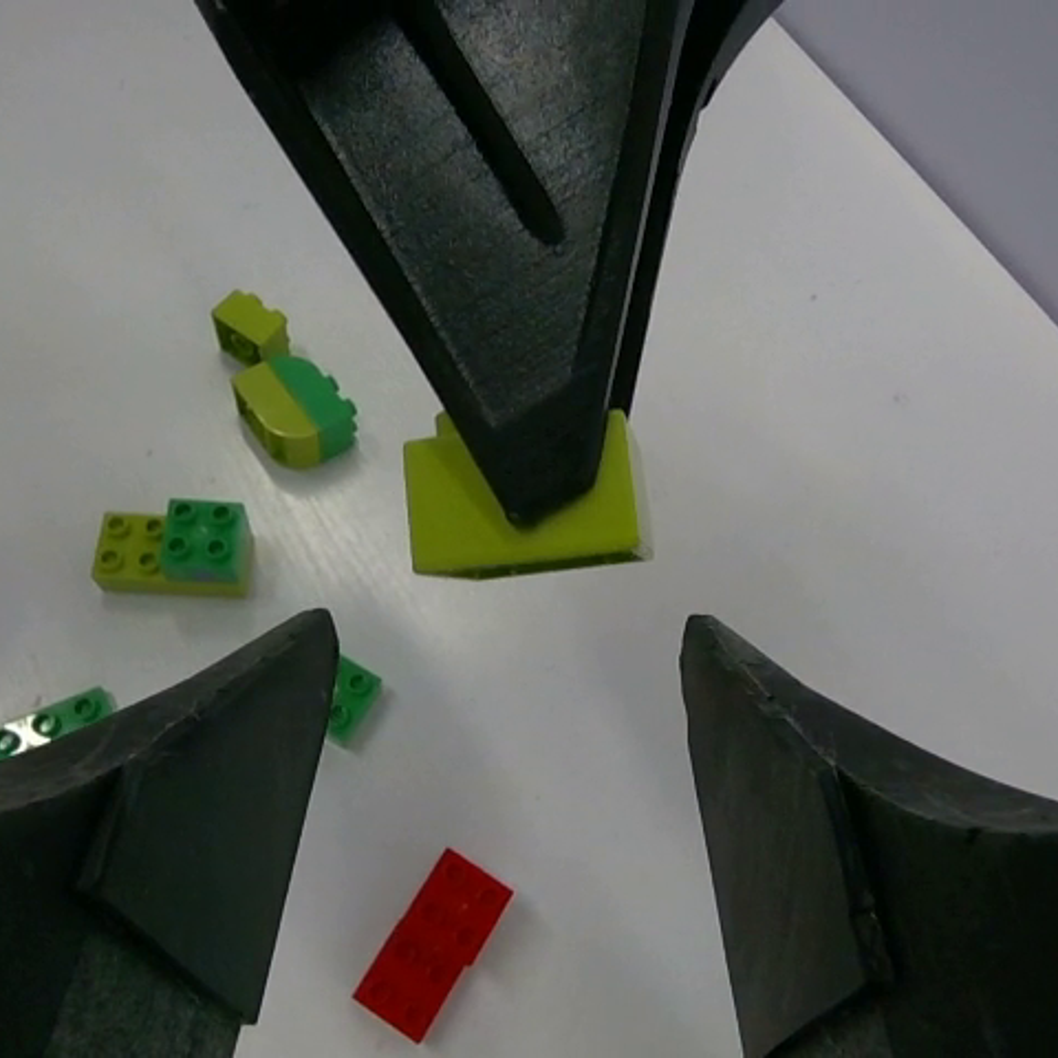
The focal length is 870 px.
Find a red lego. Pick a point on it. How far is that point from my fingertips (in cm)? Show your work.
Where the fingertips would meet: at (504, 632), depth ≈ 14.9 cm
Red lego: at (457, 909), depth ≈ 32.6 cm
Forward = object depth - fingertip depth = 32.6 - 14.9 = 17.7 cm
Right of the fingertips ≈ -2.4 cm
Down from the fingertips ≈ 12.7 cm
Straight-line distance = √(forward² + right² + down²) = √(17.7² + (-2.4)² + 12.7²) = 21.9 cm
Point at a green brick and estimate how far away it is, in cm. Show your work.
Pixel: (206, 549)
Edge pixels: (203, 582), (213, 501)
Span in the image = √((213 - 203)² + (582 - 501)²) = 82 px
True span ≈ 3.5 cm
Distance = focal length · true span / span in the image = 870 · 3.5 / 82 = 37.1 cm
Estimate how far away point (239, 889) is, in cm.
10.5
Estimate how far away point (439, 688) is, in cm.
39.6
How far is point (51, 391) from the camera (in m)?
0.42
